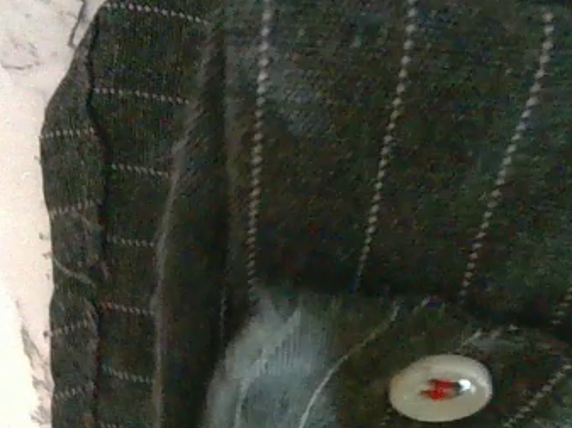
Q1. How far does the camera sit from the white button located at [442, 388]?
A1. I'd estimate 8.6 cm.

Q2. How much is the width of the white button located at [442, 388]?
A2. I'd put it at 1.3 cm.

